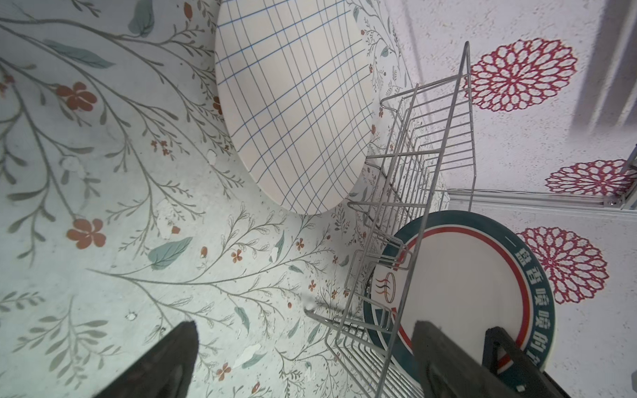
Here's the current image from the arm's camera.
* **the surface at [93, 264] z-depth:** 0.139 meters
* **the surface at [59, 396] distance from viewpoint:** 0.131 meters
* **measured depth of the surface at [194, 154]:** 0.182 meters
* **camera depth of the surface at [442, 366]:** 0.077 meters
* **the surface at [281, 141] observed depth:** 0.244 meters
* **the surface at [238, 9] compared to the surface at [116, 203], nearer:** The surface at [116, 203]
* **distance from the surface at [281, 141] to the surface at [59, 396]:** 0.234 meters
